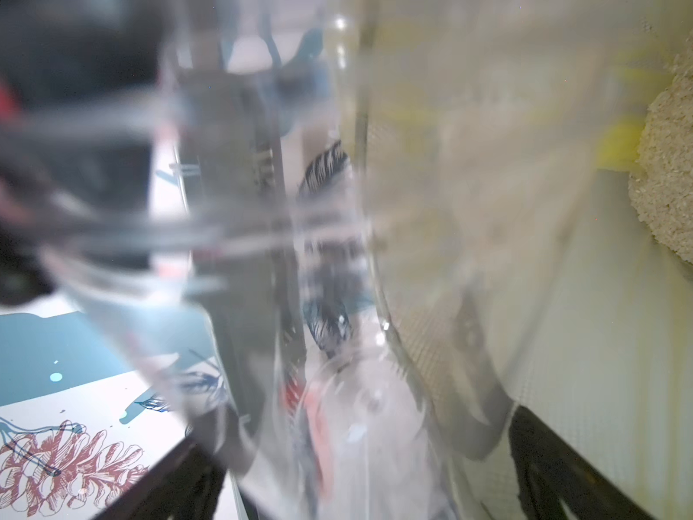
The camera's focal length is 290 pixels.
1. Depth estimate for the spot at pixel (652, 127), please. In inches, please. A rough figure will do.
About 8 in from the camera.
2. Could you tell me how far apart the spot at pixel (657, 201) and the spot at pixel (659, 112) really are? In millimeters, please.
Just about 65 mm.
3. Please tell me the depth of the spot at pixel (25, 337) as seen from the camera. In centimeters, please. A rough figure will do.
The spot at pixel (25, 337) sits about 34 cm away.
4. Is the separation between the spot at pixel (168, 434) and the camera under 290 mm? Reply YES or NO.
NO
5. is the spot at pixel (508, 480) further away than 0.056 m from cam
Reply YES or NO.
YES
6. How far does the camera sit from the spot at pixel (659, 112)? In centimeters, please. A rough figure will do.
The depth is 21 cm.
